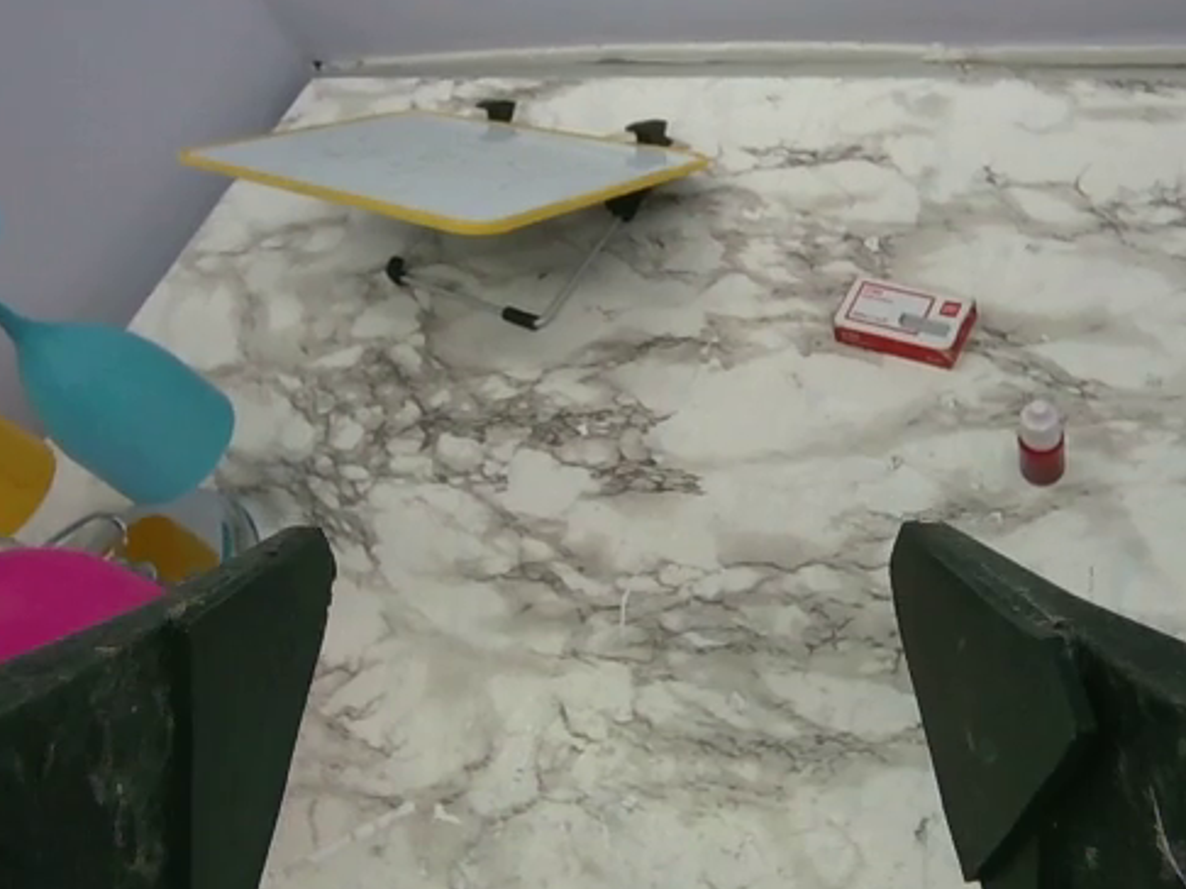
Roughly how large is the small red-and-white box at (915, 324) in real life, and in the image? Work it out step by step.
Physical span ≈ 7.1 cm
Edge pixels: (840, 308), (966, 335)
Span in pixels = √((966 − 840)² + (335 − 308)²) = 129 px
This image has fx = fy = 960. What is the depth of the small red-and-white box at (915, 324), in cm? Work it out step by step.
Depth = focal length × physical span ÷ span in pixels = 960 × 7.1 ÷ 129 = 52.8 cm
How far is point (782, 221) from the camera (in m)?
0.61
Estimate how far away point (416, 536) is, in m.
0.57
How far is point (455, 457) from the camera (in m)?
0.59
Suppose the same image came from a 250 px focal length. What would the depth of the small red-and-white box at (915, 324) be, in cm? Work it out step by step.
Depth = focal length × physical span ÷ span in pixels = 250 × 7.1 ÷ 129 = 13.8 cm
